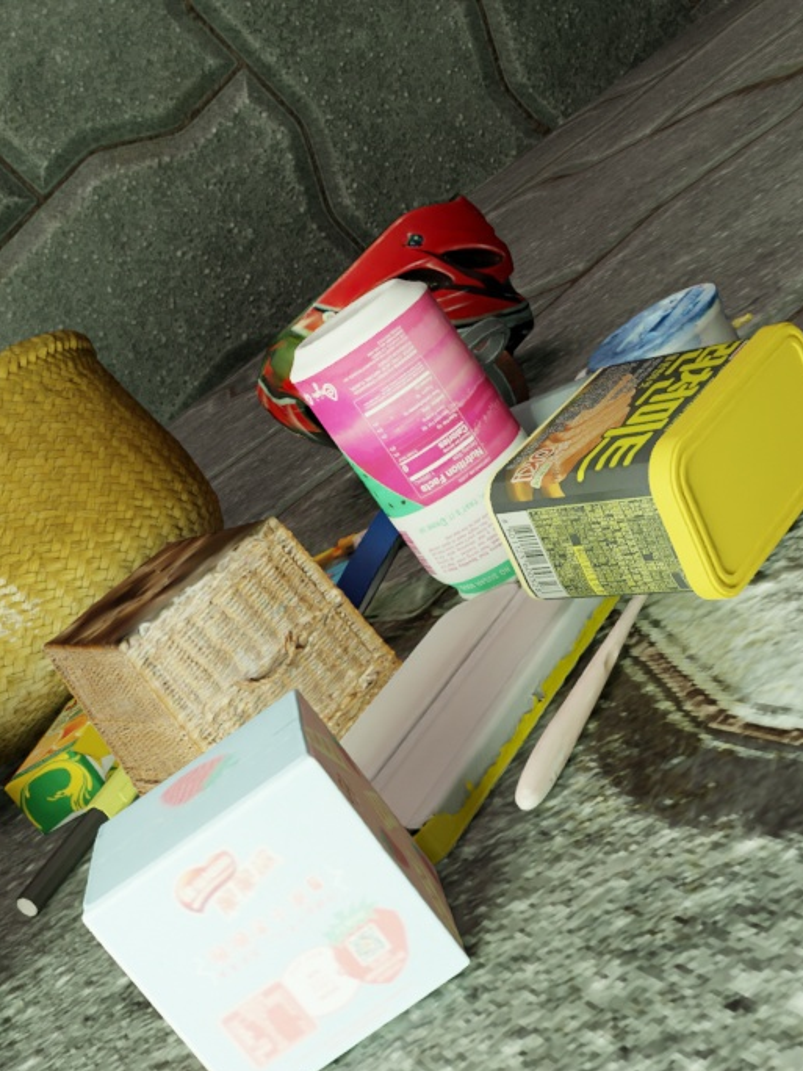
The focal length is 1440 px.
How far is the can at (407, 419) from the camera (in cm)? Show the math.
Opposite edges: (327, 320), (514, 581)
Real size ≈ 17.6 cm
Size in pixels = √((514 - 327)² + (581 - 320)²) = 321 px
Depth = focal length × real size / size in pixels = 1440 × 17.6 / 321 = 79.0 cm
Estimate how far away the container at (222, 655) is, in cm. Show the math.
Opposite edges: (115, 758), (333, 582)
Real size ≈ 15.3 cm
Size in pixels = √((333 - 115)² + (758 - 582)²) = 280 px
Depth = focal length × real size / size in pixels = 1440 × 15.3 / 280 = 78.7 cm
